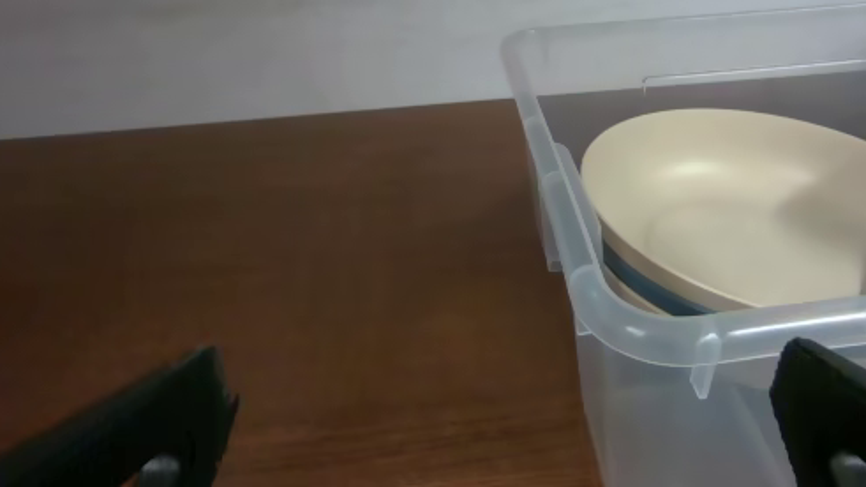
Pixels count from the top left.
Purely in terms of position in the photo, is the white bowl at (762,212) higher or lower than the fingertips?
Higher.

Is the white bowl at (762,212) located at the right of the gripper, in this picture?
Yes.

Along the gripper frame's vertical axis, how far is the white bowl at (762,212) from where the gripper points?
115 millimetres down.

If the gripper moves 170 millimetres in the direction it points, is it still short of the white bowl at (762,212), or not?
Yes.

